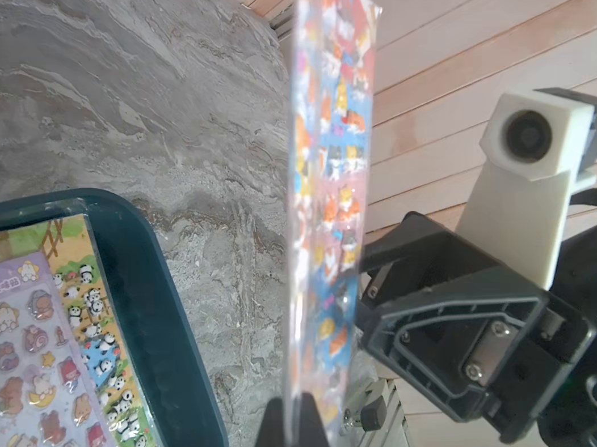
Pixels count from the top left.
<question>I want to know how far pixel (x=413, y=199) is from the camera. Report lengths in mm. No need to be exact. Spell it out.</question>
<answer>Seven hundred twenty-five millimetres.</answer>
<question>What's the depth of pixel (x=72, y=360) in this frame, in mm? No need to be exact. Spell it out.</question>
<answer>Two hundred forty-six millimetres.</answer>
<question>What is the depth separation between pixel (x=118, y=273) and pixel (x=221, y=73), the farther of the two, in mm? No need to be exact. Spell it out.</question>
<answer>Two hundred thirty-one millimetres.</answer>
<question>From the camera, how far is pixel (x=249, y=423), in mm? No need to be exact. Spell it out.</question>
<answer>Four hundred twenty-six millimetres.</answer>
<question>How far apart are pixel (x=185, y=93) and pixel (x=181, y=380) in real space, point to point, in mm? No need to be exact. Spell it out.</question>
<answer>Three hundred twelve millimetres.</answer>
<question>How far away from the viewer does pixel (x=185, y=93) sit, in mm? No need to be exact. Spell it out.</question>
<answer>Four hundred sixty-one millimetres.</answer>
